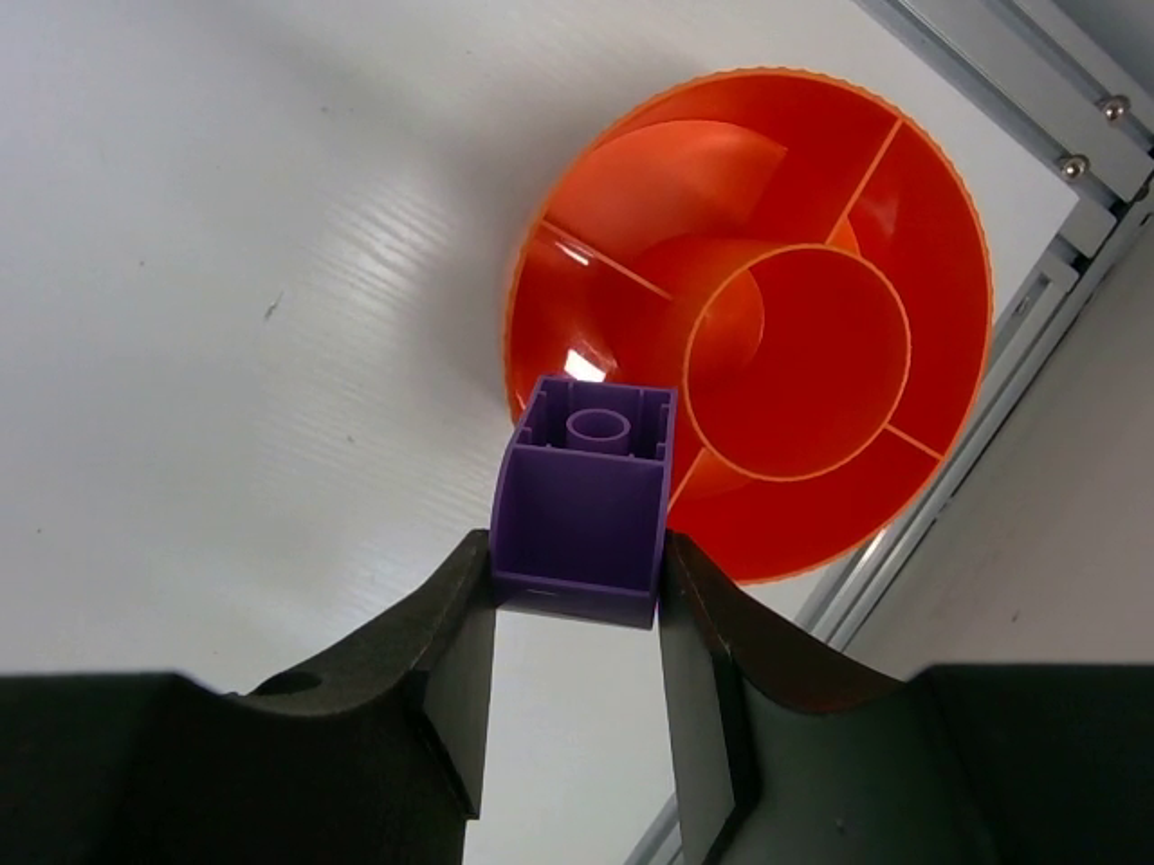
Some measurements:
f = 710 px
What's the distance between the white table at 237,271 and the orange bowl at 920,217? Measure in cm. approximately 23.9 cm
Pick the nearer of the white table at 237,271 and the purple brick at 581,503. the purple brick
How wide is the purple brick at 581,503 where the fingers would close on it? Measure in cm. approximately 3.2 cm
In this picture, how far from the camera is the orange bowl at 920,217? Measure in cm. approximately 22.9 cm
